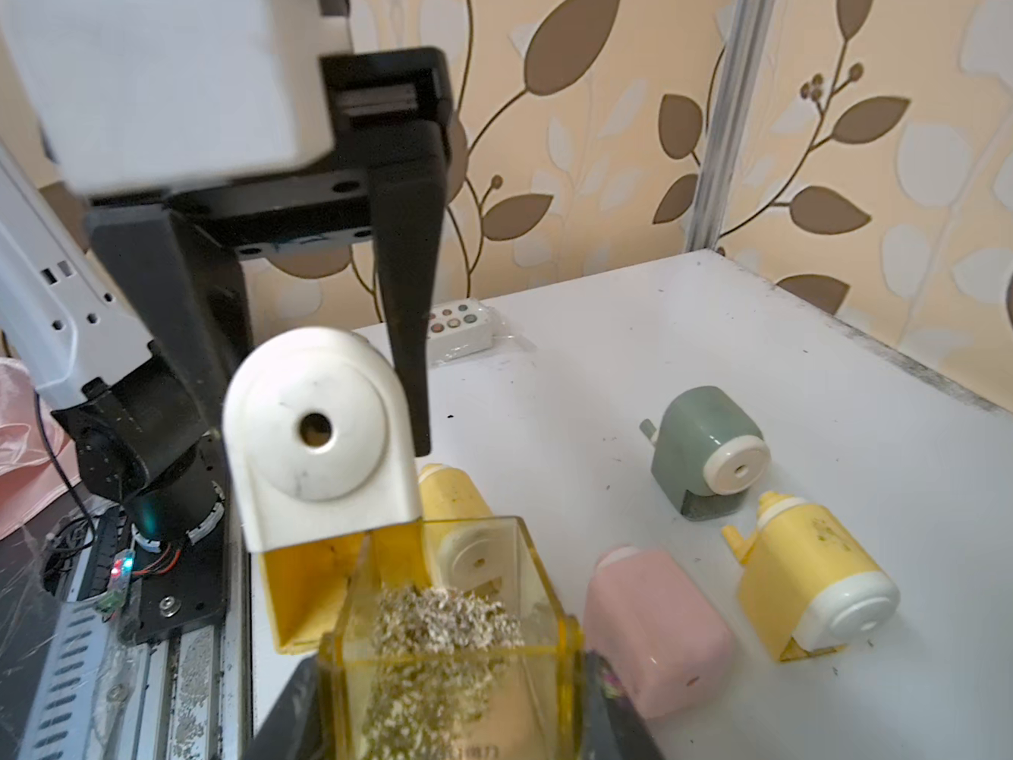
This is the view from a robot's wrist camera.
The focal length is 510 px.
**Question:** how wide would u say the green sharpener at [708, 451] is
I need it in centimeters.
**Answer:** about 8.7 cm

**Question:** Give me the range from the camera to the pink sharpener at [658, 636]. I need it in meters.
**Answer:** about 0.266 m

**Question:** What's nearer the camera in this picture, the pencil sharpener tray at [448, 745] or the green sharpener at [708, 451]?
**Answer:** the pencil sharpener tray

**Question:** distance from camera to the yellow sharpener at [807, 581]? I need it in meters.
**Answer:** about 0.291 m

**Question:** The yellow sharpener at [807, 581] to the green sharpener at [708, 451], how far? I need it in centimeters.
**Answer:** about 10.0 cm

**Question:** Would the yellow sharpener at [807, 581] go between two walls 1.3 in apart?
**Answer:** no

